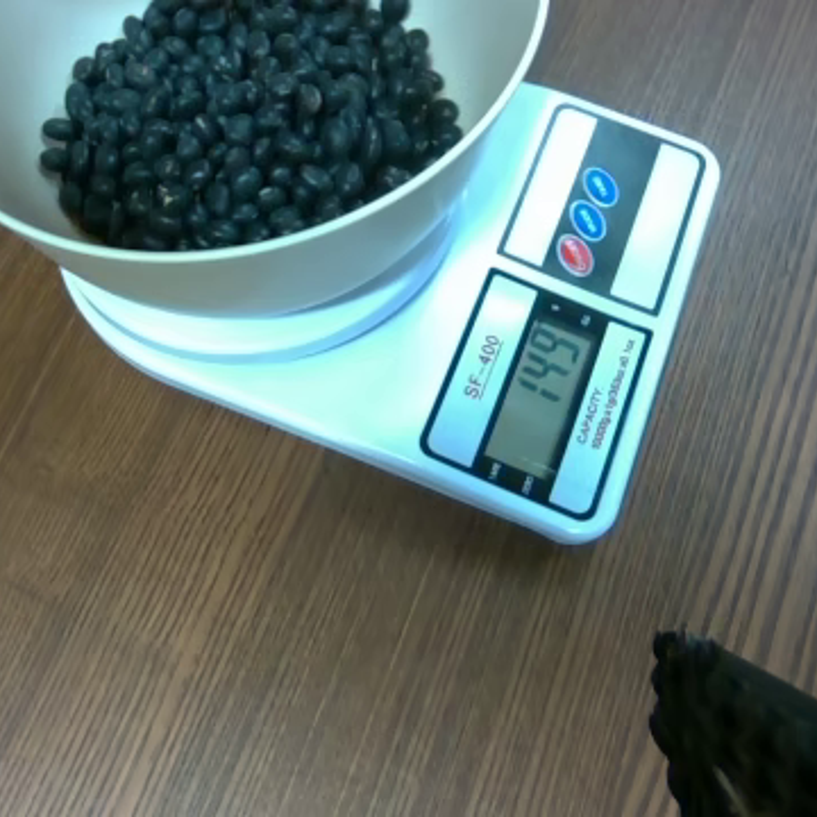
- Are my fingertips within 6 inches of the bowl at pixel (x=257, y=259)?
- yes
